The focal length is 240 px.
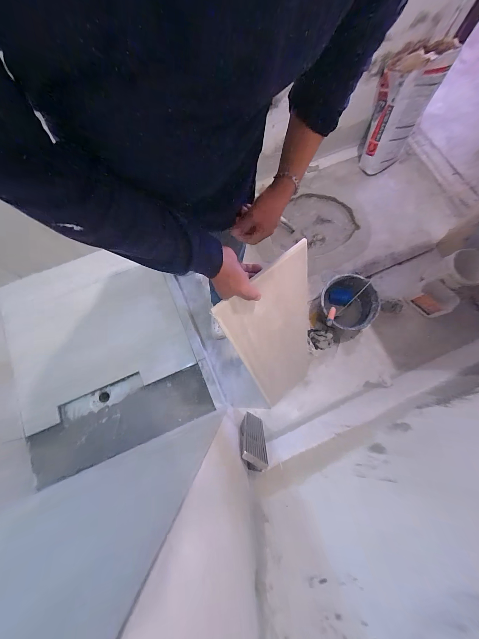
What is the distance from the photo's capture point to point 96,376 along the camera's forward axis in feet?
3.786

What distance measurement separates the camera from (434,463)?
71.4 cm

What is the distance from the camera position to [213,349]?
1.193 meters

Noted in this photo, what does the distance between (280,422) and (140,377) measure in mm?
700

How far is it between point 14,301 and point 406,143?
2.271 metres

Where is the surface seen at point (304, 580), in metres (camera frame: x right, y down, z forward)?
(0.090, 0.361, 0.327)

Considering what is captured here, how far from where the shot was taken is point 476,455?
611 millimetres

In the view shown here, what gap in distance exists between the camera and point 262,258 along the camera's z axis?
1.290 metres

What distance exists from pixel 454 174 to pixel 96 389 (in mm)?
2353

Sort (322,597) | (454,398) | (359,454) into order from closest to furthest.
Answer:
(322,597) → (359,454) → (454,398)

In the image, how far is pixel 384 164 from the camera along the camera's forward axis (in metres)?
1.470

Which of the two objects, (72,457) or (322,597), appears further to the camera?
(72,457)

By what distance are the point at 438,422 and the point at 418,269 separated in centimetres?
87.2

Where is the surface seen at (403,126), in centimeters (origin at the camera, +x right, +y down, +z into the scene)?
(90.0, -105.8, 129.5)

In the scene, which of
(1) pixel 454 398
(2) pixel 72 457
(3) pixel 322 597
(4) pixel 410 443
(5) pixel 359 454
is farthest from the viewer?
(2) pixel 72 457

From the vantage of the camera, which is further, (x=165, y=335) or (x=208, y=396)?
(x=165, y=335)

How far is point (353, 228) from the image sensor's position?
1311mm

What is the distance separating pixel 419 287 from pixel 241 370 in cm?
101.8

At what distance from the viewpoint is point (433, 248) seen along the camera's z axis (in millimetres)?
1305

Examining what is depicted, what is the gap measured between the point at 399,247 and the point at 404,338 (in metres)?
0.535

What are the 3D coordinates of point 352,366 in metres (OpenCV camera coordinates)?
(0.554, 0.232, 1.165)

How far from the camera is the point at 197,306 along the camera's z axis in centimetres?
125.3

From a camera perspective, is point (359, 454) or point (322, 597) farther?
point (359, 454)
